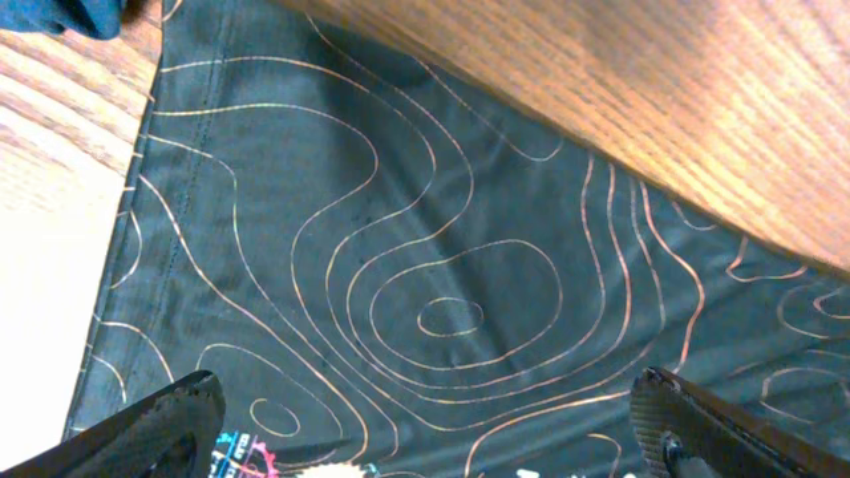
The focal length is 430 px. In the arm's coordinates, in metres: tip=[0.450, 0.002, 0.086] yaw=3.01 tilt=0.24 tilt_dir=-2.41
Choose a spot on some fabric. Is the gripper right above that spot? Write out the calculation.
Fabric: pixel (426, 279)
Where the gripper would land: (391, 258)
Gap right in the image ~ 0.016 m
Gap up in the image ~ -0.011 m
Image right, in the arm's axes = (cos(yaw), sin(yaw)) = (cos(3.01), sin(3.01)) = (-0.991, 0.131)
Image up, in the arm's axes = (-sin(yaw), cos(yaw)) = (-0.131, -0.991)
Move = gap right * image right + gap up * image up = 0.016 * (-0.991, 0.131) + (-0.011) * (-0.131, -0.991) = (-0.014, 0.013) m
Goal = tip + move = (0.450, 0.002) + (-0.014, 0.013) = (0.436, 0.015) m
Distance to move = sqrt((-0.014)**2 + 0.013**2) = 0.019 m
Lined up (within 0.02 m)? 0.019 < 0.02, so yes
